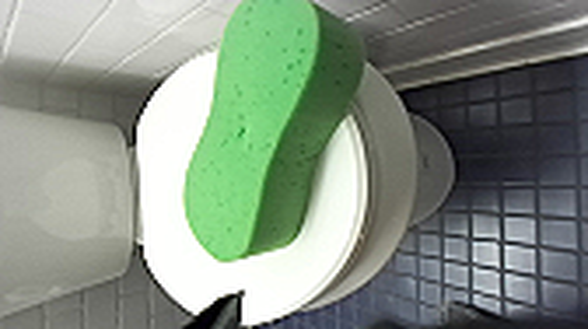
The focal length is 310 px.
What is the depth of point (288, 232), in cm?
27.4
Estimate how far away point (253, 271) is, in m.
0.333
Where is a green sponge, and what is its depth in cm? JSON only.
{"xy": [292, 68], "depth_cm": 21.6}
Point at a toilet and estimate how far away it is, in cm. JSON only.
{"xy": [85, 204], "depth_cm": 56.8}
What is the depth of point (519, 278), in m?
0.548
